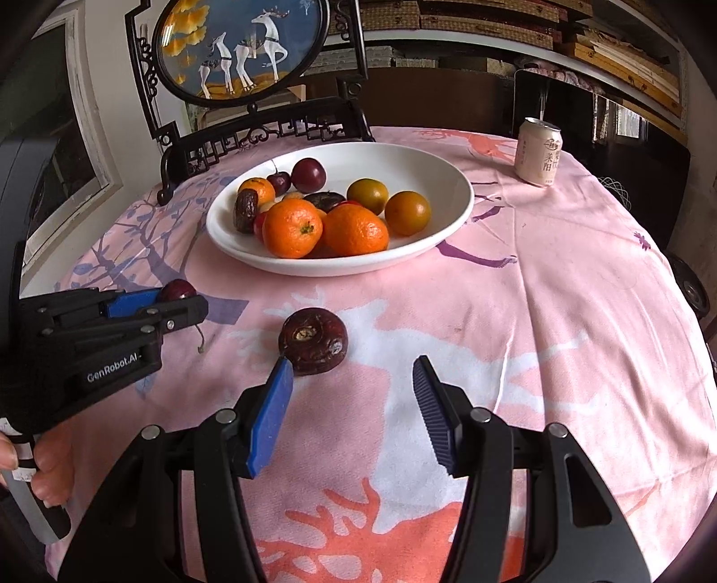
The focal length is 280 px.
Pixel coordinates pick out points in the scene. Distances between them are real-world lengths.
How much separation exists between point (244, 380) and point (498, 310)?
6.64 inches

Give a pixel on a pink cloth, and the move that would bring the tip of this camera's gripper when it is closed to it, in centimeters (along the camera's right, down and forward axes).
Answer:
[560, 292], offset (15.7, -3.7, 4.0)

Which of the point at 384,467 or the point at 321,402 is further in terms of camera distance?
the point at 321,402

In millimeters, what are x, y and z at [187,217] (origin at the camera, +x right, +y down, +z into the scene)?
(-226, -101, 314)

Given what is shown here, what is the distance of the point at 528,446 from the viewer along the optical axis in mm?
64

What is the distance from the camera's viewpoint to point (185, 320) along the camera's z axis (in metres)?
0.140

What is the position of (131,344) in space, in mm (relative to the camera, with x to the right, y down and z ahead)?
(-83, 19, 76)

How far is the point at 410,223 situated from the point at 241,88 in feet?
1.297

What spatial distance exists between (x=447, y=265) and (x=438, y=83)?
39.05 inches

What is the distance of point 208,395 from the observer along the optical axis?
144 millimetres

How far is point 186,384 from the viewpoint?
0.149m

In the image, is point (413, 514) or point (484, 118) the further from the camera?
point (484, 118)

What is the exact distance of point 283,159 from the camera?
0.318m

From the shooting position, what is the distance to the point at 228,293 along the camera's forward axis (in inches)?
7.97

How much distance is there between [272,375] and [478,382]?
10.8 centimetres

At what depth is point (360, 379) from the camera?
147 mm

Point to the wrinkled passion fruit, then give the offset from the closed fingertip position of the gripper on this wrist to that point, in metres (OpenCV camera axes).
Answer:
(314, 341), offset (-0.023, -0.010, 0.016)

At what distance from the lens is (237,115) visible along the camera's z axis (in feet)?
3.417

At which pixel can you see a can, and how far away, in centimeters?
(538, 153), 26.6 centimeters

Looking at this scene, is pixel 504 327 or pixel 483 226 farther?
pixel 483 226
